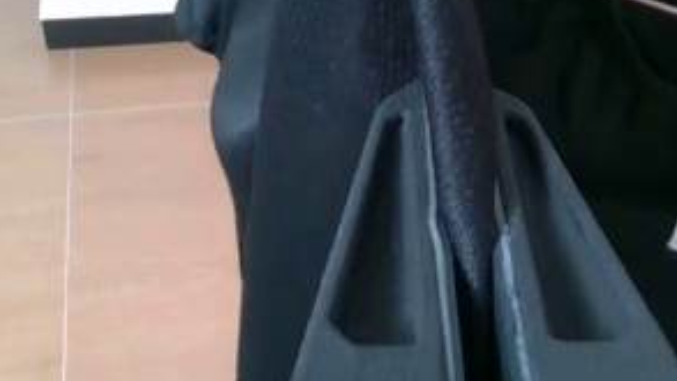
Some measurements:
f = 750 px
**Question:** The surface at (21, 128): more than 0.73 m from the lens or not? Reply YES or NO.
**Answer:** YES

**Question:** depth from camera for the surface at (227, 335)
Answer in meters.
**Answer:** That's 1.43 m.

**Question:** Estimate the camera's range to the surface at (204, 349). Answer in meters.
**Answer:** About 1.41 m.

**Question:** Order the surface at (42, 172) and the surface at (58, 38) by distance to the camera: which is closest?
**Answer:** The surface at (42, 172) is in front.

**Question:** How far from the camera would you say the surface at (216, 197) is? Answer in meters.
**Answer:** About 1.67 m.

**Question:** Distance of the surface at (82, 91) from the lens? Answer in meters.
**Answer:** Roughly 1.86 m.

**Question:** Estimate the real-world distance between the surface at (227, 335) and the surface at (58, 38). Answer in meters.
**Answer:** Roughly 0.99 m in a straight line.

**Question:** How much distance lies between the surface at (216, 197) and the surface at (21, 128), point to point? Answer in meters.
**Answer:** That's roughly 0.49 m.

